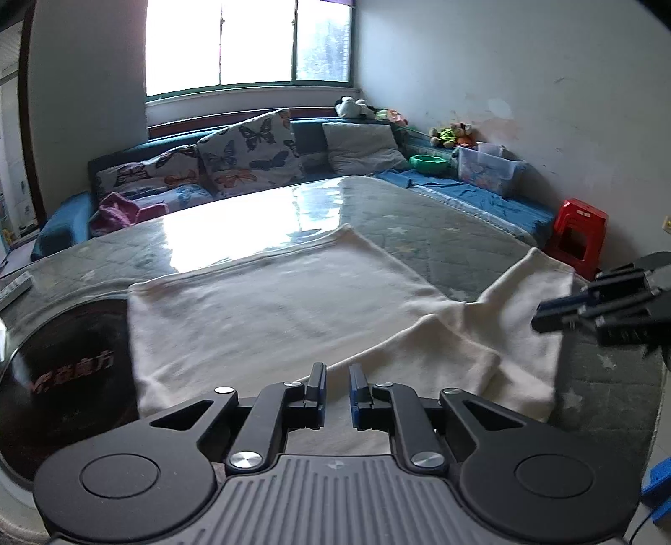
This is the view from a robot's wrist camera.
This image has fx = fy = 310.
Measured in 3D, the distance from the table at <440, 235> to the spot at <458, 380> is 0.3 meters.
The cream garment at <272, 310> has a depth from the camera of 0.3 meters.
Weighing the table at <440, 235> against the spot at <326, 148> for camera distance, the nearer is the table at <440, 235>.
